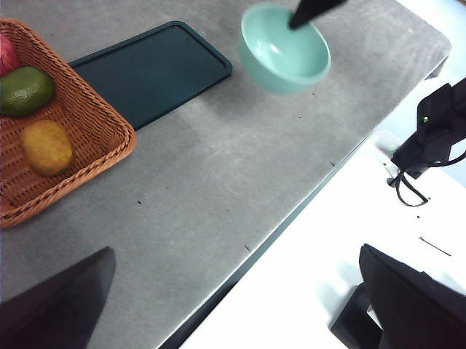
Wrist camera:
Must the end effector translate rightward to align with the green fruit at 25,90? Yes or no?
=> No.
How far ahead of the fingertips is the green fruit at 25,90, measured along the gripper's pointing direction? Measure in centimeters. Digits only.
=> 33.2
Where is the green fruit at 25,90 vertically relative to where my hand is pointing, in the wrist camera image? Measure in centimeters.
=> up by 2.4
